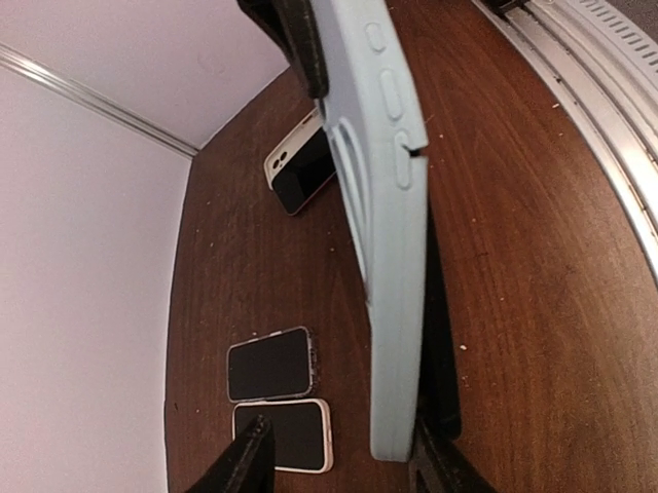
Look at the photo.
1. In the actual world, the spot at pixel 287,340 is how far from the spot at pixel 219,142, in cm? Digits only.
54.0
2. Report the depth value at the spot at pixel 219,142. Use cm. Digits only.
71.9
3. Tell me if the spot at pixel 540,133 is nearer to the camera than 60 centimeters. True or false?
True.
